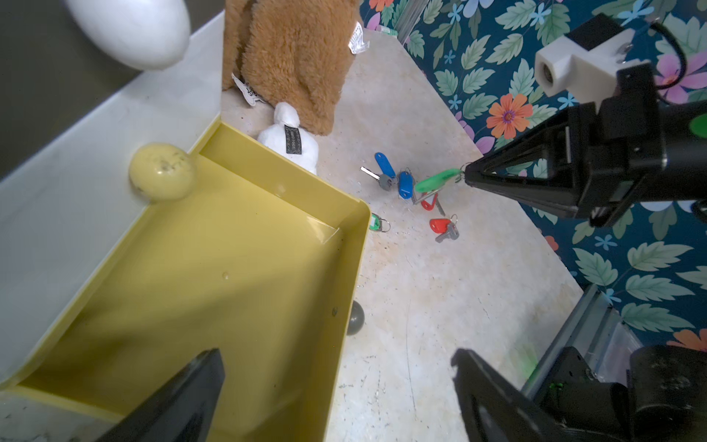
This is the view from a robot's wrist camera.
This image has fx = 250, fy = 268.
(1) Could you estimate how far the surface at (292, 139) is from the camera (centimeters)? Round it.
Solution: That's 27 cm.
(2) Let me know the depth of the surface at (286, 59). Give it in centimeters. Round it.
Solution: About 28 cm from the camera.
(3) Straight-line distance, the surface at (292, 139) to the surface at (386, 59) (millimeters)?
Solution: That's roughly 449 mm.
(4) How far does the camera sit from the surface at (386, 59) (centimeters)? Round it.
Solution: Maybe 59 cm.
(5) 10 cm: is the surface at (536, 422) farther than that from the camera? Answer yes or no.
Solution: no
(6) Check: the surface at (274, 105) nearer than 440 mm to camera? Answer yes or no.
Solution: yes
